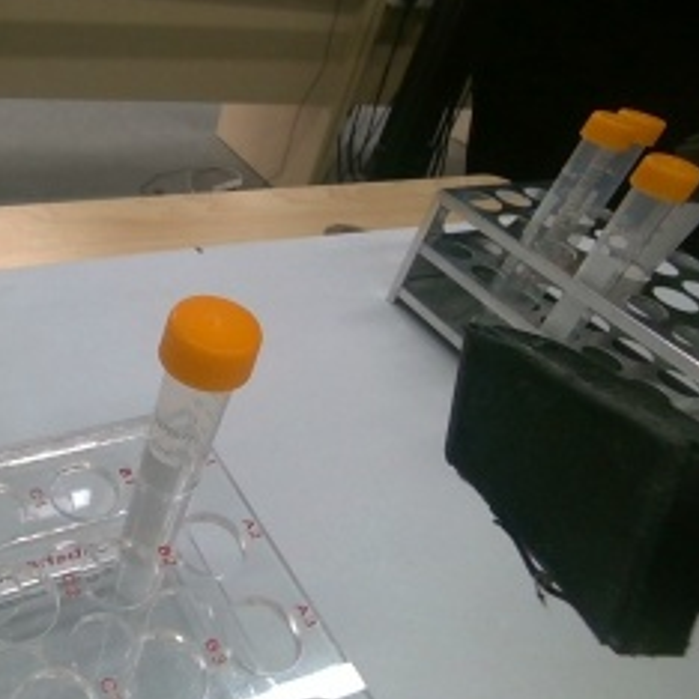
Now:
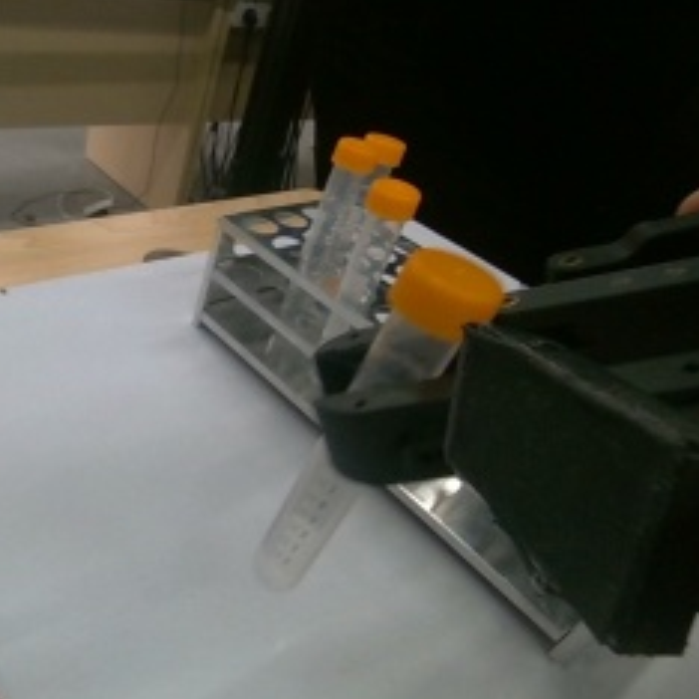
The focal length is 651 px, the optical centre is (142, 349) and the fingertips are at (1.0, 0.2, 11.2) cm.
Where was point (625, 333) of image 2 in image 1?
out of view
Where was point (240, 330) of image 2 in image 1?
[440, 308]
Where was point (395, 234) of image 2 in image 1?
[667, 213]
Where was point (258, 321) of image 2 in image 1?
[467, 300]
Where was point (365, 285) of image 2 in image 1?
[617, 267]
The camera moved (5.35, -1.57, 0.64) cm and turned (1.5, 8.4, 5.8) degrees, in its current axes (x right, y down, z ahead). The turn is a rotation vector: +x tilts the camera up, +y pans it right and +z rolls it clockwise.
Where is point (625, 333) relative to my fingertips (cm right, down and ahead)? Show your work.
Match in image 1: out of view, so can't triangulate
Depth ≈ 15.0 cm
Right of the camera ≈ 11.3 cm
Down from the camera ≈ -0.4 cm
Offset = (right, down, depth) - fingertips = (11.3, -0.4, 15.0) - (1.0, 0.2, 11.2) = (10.3, -0.6, 3.8) cm
Between the fingers? no
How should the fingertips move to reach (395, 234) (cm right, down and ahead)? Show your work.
Match in image 1: (667, 213)
Lens distortion: small
Without the rotation = (667, 213) rotated by (-1.5, -8.4, -5.8) degrees = (510, 200)
Disparity in x = 510 - 395 = 115 px
Pixels from centre = 510 - 142 = 368 px
Depth = (focal length × move right - pixels from centre × move ahead) / disparity = (651 × 5.35 - 368 × 0.64) / 115 = (3482.85 - 235.52) / 115 = 3247.33 / 115 = 28.2 cm
Right of the camera = (x - centre x) × depth / focal length = (395 - 142) × 28.2 / 651 = 11.0 cm
Down from the camera = (y - centre y) × depth / focal length = (234 - 349) × 28.2 / 651 = -5.0 cm
Offset = (right, down, depth) - fingertips = (11.0, -5.0, 28.2) - (1.0, 0.2, 11.2) = (10.0, -5.2, 17.0) cm
Between the fingers? no
